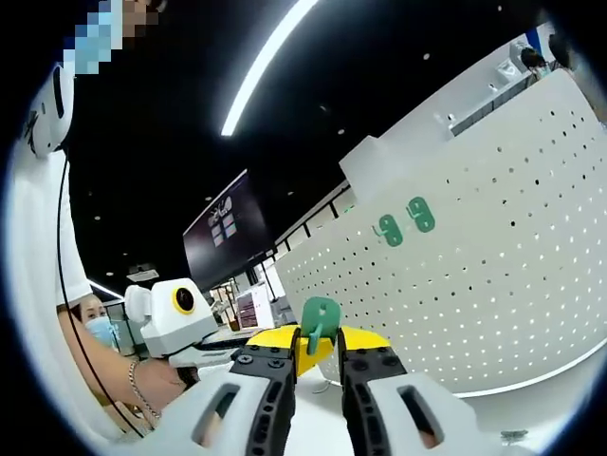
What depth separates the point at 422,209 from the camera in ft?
0.731

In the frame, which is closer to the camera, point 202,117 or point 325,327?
point 325,327

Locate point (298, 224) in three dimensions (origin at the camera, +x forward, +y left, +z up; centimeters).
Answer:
(499.3, 41.1, 22.0)

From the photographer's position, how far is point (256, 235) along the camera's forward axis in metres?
0.695

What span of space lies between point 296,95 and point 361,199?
5.839 feet

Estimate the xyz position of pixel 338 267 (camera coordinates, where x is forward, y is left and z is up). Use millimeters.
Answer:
(349, -41, -60)

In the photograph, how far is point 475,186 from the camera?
16.7 centimetres

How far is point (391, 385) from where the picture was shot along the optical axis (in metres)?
0.051

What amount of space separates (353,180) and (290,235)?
2749 millimetres

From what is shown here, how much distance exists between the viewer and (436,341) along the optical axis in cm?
22.2

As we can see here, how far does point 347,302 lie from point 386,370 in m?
0.295

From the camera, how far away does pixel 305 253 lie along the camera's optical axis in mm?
411

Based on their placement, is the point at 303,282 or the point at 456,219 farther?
the point at 303,282

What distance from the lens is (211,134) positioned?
191.6 cm

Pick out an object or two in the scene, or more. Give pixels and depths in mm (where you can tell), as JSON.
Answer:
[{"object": "plate", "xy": [493, 247]}, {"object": "small green hook", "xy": [320, 321], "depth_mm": 113}]

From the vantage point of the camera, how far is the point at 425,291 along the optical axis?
234mm

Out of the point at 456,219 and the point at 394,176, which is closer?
the point at 456,219

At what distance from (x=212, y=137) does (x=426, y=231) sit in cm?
248.6
